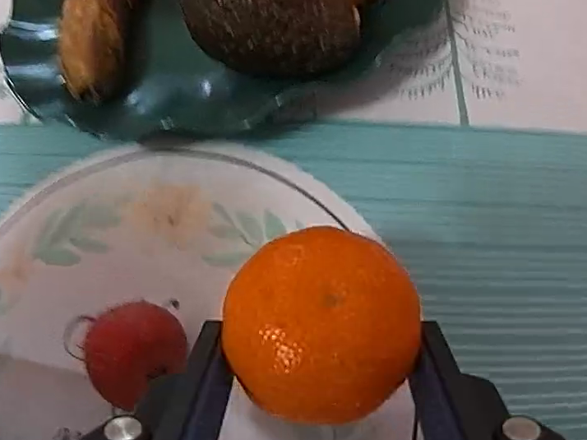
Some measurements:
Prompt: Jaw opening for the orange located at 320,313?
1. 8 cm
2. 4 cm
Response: 2

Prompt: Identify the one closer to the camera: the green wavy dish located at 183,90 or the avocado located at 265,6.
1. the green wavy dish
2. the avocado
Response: 2

